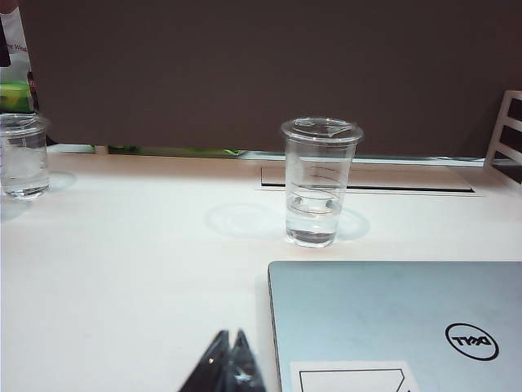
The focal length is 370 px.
range to the laptop from gripper tips (cm): 27.9
finger-to-cup @ (321,143) gap (cm): 31.9
measured depth of the Dell logo @ (468,339) (cm): 30.7
the Dell logo @ (468,339) side-to-side offset from the gripper axis (cm; count left as positive): -17.3
